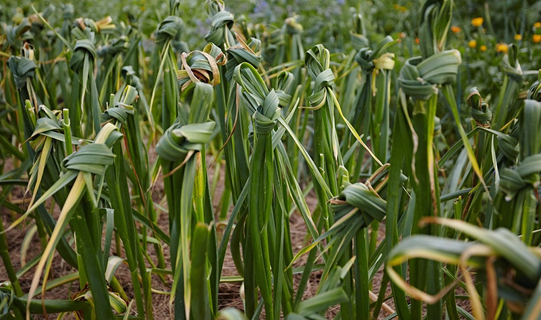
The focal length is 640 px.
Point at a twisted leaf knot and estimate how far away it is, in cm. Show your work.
Location: (262, 96)
Endpoints: (245, 62), (275, 124)
Size in the image = √((275 − 245)² + (124 − 62)²) = 69 px
Real size ≈ 12.0 cm
Distance = focal length × real size ÷ size in the image = 640 × 12.0 ÷ 69 = 111.3 cm
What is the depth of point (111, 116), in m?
1.168
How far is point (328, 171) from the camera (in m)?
1.251
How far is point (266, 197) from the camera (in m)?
1.142
